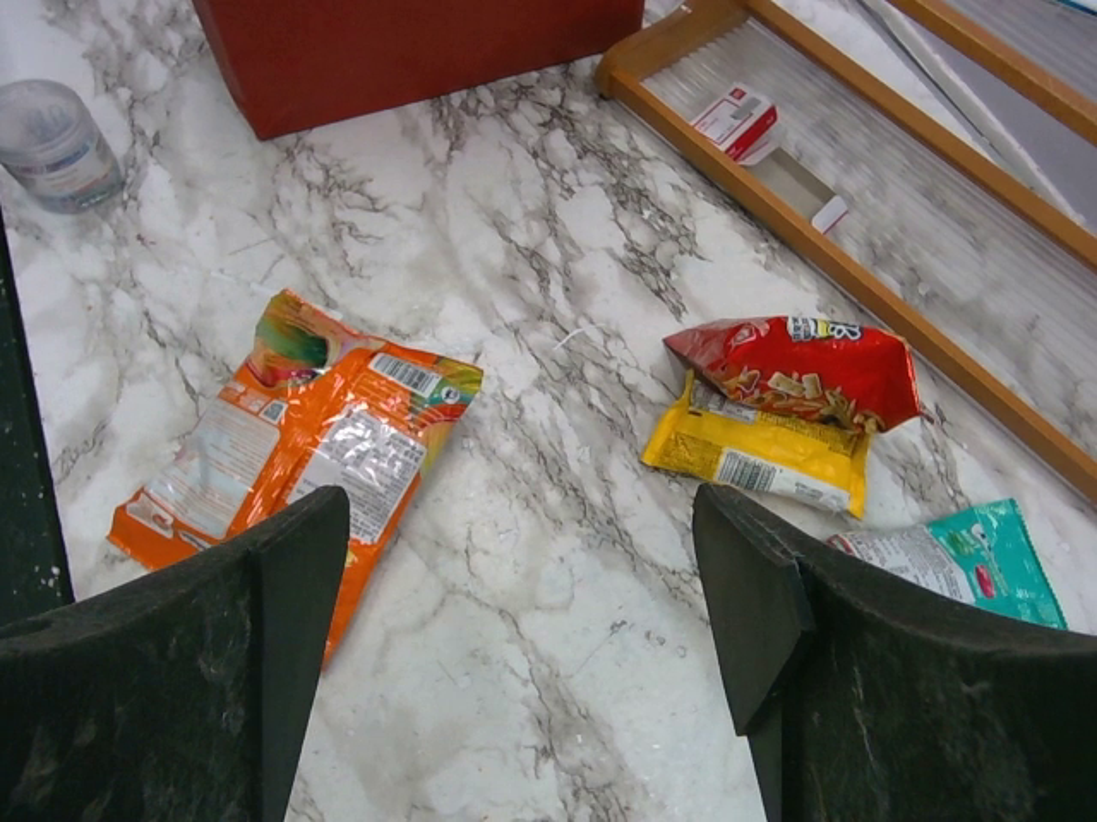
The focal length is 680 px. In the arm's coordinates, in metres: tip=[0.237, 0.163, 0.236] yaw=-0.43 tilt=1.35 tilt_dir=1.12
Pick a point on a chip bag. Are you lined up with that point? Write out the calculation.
Chip bag: pixel (329, 403)
Spot straight below the gripper: (487, 643)
Offset right in the picture ≈ -0.086 m
Offset up in the picture ≈ 0.113 m
Picture right, in the arm's axes = (cos(yaw), sin(yaw)) = (cos(-0.43), sin(-0.43)) = (0.909, -0.417)
Picture up, in the arm's axes = (-sin(yaw), cos(yaw)) = (0.417, 0.909)
Move = offset right · picture right + offset up · picture up = -0.086 · (0.909, -0.417) + 0.113 · (0.417, 0.909) = (-0.031, 0.139) m
Target = tip + move = (0.237, 0.163) + (-0.031, 0.139) = (0.206, 0.302) m
Distance to move = √((-0.031)² + 0.139²) = 0.142 m
Lined up (within 0.02 m)? 0.142 ≥ 0.02, so no
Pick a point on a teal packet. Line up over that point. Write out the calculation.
Teal packet: pixel (972, 555)
Spot straight below the gripper: (487, 643)
Offset right in the picture ≈ 0.264 m
Offset up in the picture ≈ 0.042 m
Picture right, in the arm's axes = (cos(yaw), sin(yaw)) = (cos(-0.43), sin(-0.43)) = (0.909, -0.417)
Picture up, in the arm's axes = (-sin(yaw), cos(yaw)) = (0.417, 0.909)
Move = offset right · picture right + offset up · picture up = 0.264 · (0.909, -0.417) + 0.042 · (0.417, 0.909) = (0.257, -0.072) m
Target = tip + move = (0.237, 0.163) + (0.257, -0.072) = (0.494, 0.091) m
Distance to move = √(0.257² + (-0.072)²) = 0.267 m
Lined up before the move (within 0.02 m)? 0.267 ≥ 0.02, so no
